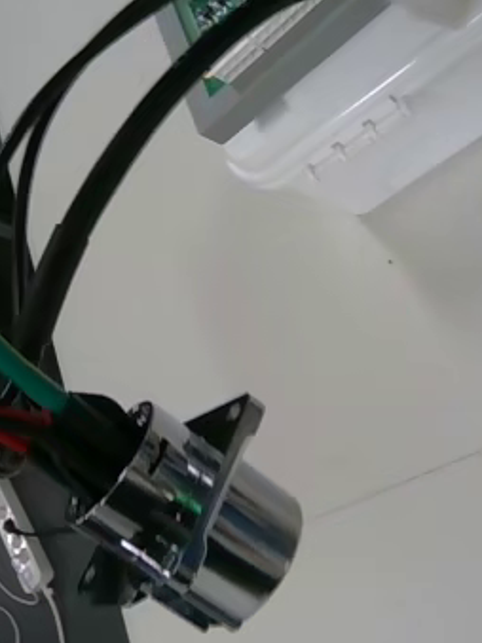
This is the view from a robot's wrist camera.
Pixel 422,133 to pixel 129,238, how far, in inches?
about 9.2 inches
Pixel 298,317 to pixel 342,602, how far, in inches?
about 6.2 inches
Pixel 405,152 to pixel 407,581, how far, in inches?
about 8.3 inches
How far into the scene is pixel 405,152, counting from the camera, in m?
about 0.373 meters
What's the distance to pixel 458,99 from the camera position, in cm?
about 34.8 centimeters
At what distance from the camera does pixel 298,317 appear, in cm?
about 43.5 centimeters
